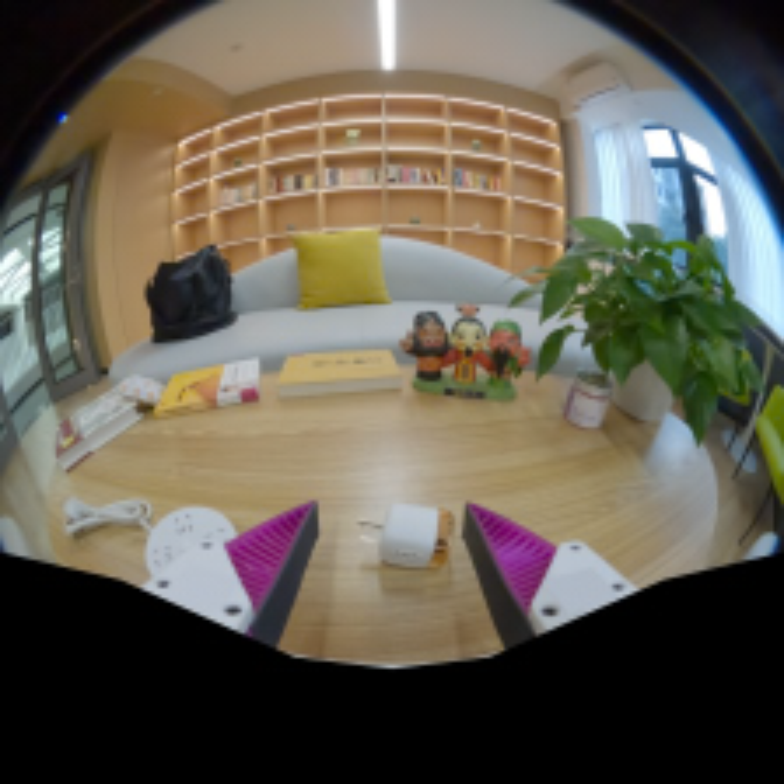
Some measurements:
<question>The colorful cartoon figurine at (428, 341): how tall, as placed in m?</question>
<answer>0.115</answer>
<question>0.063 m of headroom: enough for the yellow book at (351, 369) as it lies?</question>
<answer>yes</answer>
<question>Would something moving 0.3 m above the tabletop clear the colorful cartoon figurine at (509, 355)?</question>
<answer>yes</answer>
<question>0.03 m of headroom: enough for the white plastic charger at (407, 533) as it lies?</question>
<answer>no</answer>
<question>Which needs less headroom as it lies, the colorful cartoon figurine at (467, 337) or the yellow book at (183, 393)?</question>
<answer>yellow book</answer>
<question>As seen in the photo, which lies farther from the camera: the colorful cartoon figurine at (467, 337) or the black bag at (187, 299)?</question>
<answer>black bag</answer>
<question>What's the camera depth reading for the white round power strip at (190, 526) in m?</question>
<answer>0.209</answer>
